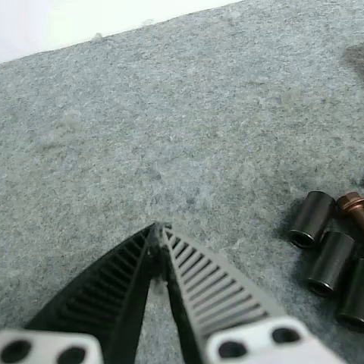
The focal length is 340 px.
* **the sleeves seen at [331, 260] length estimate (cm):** 3.6
